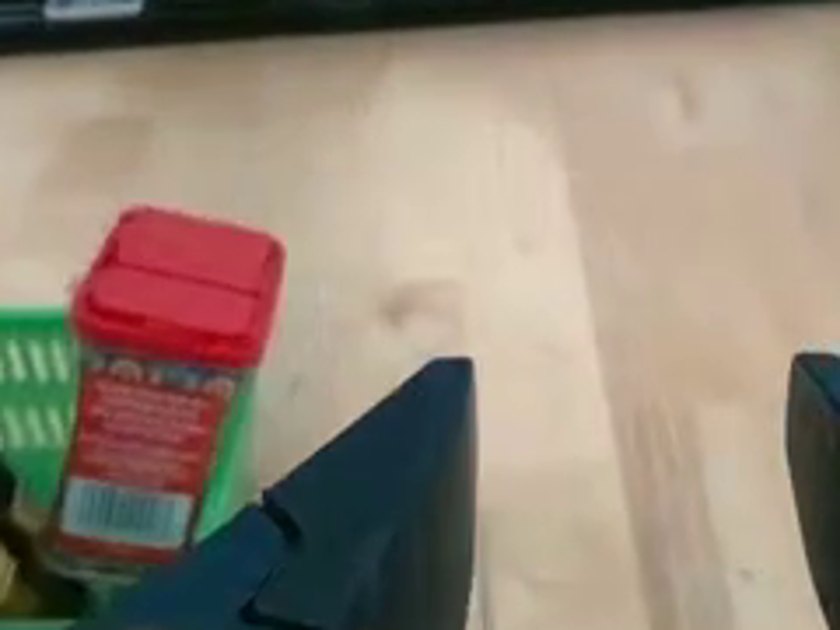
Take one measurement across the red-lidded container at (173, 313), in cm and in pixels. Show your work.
Physical size ≈ 9.6 cm
Edges: (106, 577), (196, 217)
Size in pixels = sqrt((196 - 106)^2 + (577 - 217)^2) = 371 px
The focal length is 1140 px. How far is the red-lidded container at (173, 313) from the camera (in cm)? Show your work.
Distance = focal length * physical size / size in pixels = 1140 * 9.6 / 371 = 29.5 cm
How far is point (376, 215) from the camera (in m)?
0.470
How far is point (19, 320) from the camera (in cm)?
32.6
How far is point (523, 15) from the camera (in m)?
0.596
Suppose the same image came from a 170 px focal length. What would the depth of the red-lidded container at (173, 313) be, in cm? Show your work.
Distance = focal length * physical size / size in pixels = 170 * 9.6 / 371 = 4.4 cm
